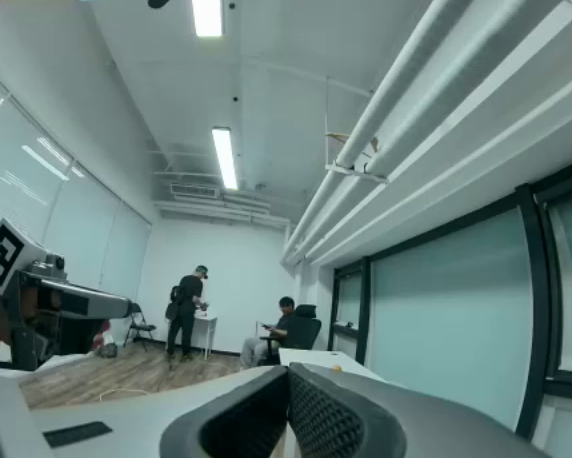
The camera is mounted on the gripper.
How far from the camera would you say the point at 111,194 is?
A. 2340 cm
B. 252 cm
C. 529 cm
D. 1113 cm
B
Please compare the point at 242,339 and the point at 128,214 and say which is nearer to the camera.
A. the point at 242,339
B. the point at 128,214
B
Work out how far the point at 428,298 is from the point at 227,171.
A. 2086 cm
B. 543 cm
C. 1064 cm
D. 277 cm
D
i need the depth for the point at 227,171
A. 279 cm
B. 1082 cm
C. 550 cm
A
